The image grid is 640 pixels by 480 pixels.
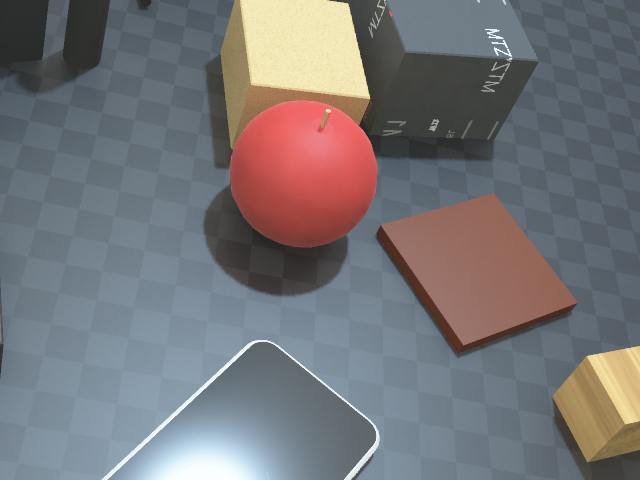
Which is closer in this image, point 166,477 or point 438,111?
point 166,477

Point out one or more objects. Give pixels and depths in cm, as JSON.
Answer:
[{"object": "box", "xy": [290, 59], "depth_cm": 55.0}]

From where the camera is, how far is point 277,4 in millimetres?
577

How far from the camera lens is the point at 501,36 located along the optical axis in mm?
589

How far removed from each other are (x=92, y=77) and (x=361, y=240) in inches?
6.72

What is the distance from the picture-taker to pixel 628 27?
75.4 cm

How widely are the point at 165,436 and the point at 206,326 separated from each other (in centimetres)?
6.7

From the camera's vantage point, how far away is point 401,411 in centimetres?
49.0

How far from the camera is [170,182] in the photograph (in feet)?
1.77

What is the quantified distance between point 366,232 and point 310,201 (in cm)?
7.4

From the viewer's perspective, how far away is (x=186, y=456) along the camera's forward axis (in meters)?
0.44

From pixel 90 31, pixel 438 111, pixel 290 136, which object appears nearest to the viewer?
pixel 290 136

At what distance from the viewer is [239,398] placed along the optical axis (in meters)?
0.46

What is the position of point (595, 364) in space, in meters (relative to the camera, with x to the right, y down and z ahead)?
(0.128, 0.058, 0.492)

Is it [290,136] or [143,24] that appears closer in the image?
[290,136]

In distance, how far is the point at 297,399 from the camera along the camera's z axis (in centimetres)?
46.8

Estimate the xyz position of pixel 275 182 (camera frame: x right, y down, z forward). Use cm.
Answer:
(-2.1, -2.7, 48.8)

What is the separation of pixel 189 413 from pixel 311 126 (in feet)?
0.47
